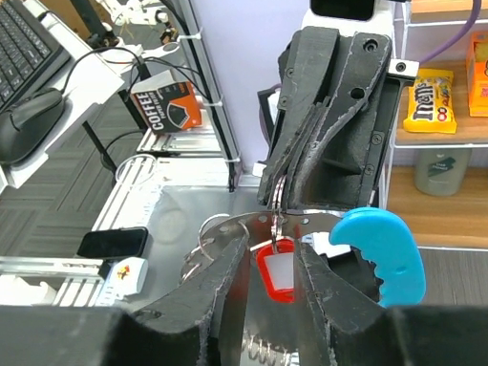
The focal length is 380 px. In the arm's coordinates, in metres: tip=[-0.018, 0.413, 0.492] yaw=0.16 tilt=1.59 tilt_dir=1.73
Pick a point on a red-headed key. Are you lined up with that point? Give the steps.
Red-headed key: pixel (275, 270)
Going straight down, the gripper lands at: (272, 260)
Error right in the picture ≈ 0.001 m
Error up in the picture ≈ -0.002 m
Picture right, in the arm's axes = (cos(yaw), sin(yaw)) = (cos(0.16), sin(0.16)) = (0.987, 0.159)
Picture up, in the arm's axes = (-sin(yaw), cos(yaw)) = (-0.159, 0.987)
Move = error right × picture right + error up × picture up = 0.001 × (0.987, 0.159) + (-0.002) × (-0.159, 0.987) = (0.001, -0.002) m
Goal = tip + move = (-0.018, 0.413) + (0.001, -0.002) = (-0.017, 0.411) m
Length of the move = √(0.001² + (-0.002)²) = 0.002 m
Lined up (within 0.02 m)? 0.002 < 0.02, so yes
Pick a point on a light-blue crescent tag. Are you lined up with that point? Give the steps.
Light-blue crescent tag: pixel (382, 255)
Going straight down, the gripper lands at: (272, 260)
Error right in the picture ≈ 0.047 m
Error up in the picture ≈ 0.012 m
Picture right, in the arm's axes = (cos(yaw), sin(yaw)) = (cos(0.16), sin(0.16)) = (0.987, 0.159)
Picture up, in the arm's axes = (-sin(yaw), cos(yaw)) = (-0.159, 0.987)
Move = error right × picture right + error up × picture up = 0.047 × (0.987, 0.159) + 0.012 × (-0.159, 0.987) = (0.044, 0.019) m
Goal = tip + move = (-0.018, 0.413) + (0.044, 0.019) = (0.026, 0.432) m
Length of the move = √(0.044² + 0.019²) = 0.048 m
Lined up (within 0.02 m)? 0.048 ≥ 0.02, so no
